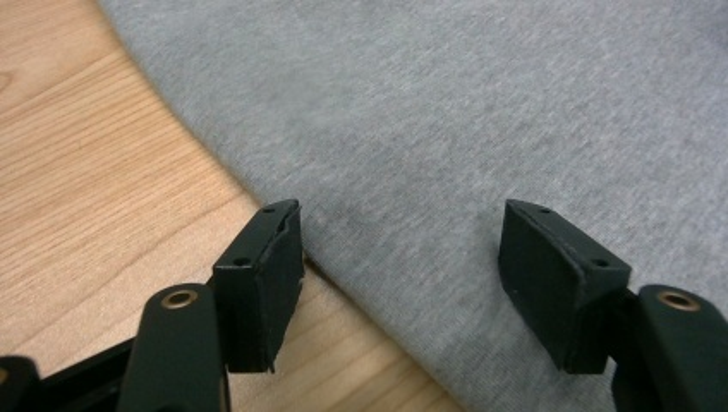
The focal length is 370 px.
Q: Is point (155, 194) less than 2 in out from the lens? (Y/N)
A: N
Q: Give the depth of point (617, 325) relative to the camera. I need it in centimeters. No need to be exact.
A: Roughly 6 cm.
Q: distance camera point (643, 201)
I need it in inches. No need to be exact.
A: Estimated at 4 in.
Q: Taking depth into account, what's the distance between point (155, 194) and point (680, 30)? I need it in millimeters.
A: They're about 216 mm apart.
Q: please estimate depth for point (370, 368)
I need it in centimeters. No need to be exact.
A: About 10 cm.
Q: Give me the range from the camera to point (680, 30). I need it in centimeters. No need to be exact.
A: 16 cm or so.
